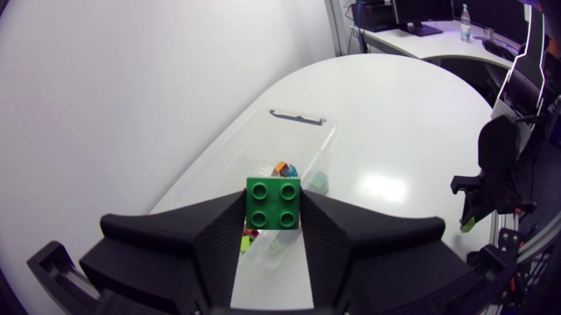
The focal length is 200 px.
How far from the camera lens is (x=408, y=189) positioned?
352 mm

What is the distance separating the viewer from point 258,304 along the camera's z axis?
0.28m

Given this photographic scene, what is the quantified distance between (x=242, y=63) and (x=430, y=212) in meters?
0.78

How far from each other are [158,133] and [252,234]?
415mm

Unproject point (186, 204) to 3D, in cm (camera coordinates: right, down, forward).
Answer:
(-15.3, 10.9, 31.7)

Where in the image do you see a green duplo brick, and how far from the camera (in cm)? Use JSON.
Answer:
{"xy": [273, 203], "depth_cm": 10.2}

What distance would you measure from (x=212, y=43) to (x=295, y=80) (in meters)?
0.40

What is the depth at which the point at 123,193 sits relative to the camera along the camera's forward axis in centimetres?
47.1

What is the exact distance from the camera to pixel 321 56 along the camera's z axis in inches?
47.10

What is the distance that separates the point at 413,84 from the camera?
0.58m

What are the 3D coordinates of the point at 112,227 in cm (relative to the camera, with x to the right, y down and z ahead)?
(-4.3, 2.3, 3.7)

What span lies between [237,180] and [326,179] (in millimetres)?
182

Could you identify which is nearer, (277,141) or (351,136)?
(277,141)

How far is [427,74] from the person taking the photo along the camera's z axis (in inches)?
23.61

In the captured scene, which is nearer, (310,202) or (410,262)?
(410,262)

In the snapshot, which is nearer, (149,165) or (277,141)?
(277,141)

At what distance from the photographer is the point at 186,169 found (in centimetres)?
64.9

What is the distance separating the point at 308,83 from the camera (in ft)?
2.59
